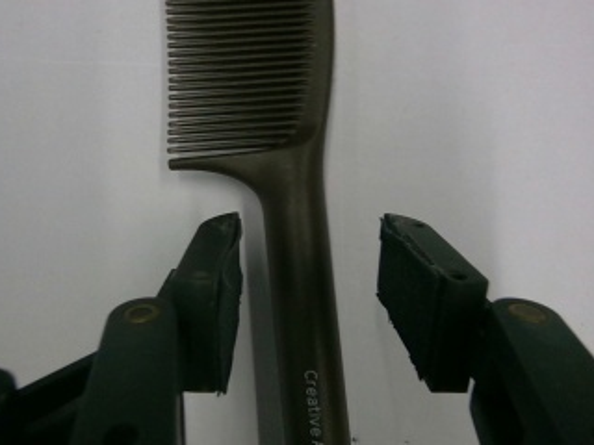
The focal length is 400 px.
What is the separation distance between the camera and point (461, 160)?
0.461ft

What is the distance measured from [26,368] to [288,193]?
0.093 meters

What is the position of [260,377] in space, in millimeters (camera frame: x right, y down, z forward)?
(-11, 49, 127)

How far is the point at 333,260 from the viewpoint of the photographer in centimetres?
13.2

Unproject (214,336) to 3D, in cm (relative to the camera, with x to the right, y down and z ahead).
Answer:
(-1.5, 2.0, 7.0)

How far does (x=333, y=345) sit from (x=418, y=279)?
45mm

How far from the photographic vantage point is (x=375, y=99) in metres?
0.136

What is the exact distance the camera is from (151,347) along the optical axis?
0.059m

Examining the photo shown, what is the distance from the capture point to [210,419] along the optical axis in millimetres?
123

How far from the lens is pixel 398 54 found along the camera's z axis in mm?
138

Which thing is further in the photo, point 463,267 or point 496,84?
point 496,84

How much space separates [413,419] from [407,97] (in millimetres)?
108

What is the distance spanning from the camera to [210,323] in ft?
0.228

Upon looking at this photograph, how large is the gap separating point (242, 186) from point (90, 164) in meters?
0.047

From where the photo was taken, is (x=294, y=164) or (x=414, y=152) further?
(x=414, y=152)

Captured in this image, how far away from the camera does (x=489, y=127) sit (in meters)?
0.143

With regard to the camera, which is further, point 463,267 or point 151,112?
point 151,112

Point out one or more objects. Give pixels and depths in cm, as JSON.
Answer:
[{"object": "handle", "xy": [299, 279], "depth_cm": 11.4}]
